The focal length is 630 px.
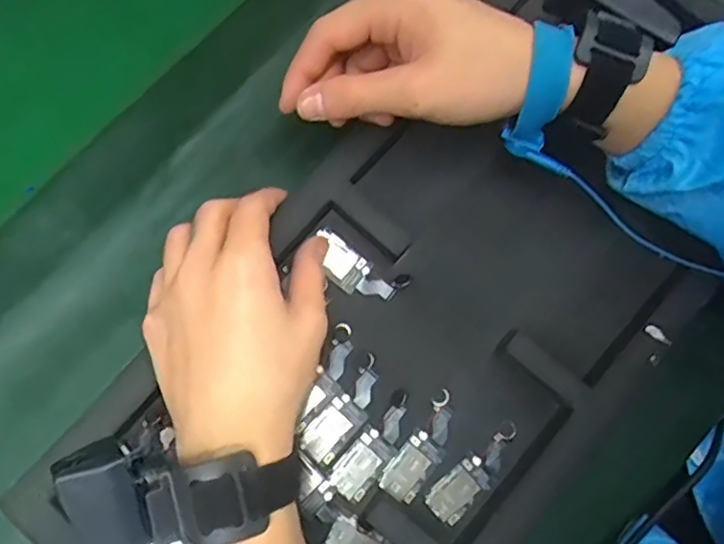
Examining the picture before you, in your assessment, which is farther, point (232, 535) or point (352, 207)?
point (352, 207)

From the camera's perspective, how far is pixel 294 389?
11.63 inches

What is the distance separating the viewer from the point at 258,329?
0.960ft

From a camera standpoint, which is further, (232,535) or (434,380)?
(434,380)

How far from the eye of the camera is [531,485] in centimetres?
35.4

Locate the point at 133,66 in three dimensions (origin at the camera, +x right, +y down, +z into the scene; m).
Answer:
(-0.146, -0.132, 0.402)

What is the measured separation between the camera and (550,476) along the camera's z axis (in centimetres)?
35.8

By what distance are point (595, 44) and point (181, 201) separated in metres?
0.244

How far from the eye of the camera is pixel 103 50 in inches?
15.89

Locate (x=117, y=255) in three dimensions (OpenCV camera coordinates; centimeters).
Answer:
(-14.3, -0.9, 36.5)

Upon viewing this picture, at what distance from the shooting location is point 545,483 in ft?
1.170

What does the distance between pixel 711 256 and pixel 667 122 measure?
3.38 inches

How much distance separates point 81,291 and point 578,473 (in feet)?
1.000

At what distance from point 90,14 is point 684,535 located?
0.535 meters

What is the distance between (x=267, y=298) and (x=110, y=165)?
15.3cm

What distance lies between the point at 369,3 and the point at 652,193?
0.179 meters

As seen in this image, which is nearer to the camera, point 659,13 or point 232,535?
point 232,535

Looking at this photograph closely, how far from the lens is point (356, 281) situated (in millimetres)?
370

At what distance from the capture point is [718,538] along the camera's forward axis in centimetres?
42.2

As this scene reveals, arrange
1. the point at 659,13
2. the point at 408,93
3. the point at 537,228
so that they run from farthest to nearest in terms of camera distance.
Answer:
the point at 537,228, the point at 659,13, the point at 408,93

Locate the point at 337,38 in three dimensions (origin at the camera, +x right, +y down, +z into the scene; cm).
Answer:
(-1.2, -11.5, 31.0)

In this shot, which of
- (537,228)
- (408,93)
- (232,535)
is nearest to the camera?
(232,535)

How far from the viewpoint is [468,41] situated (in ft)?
0.961
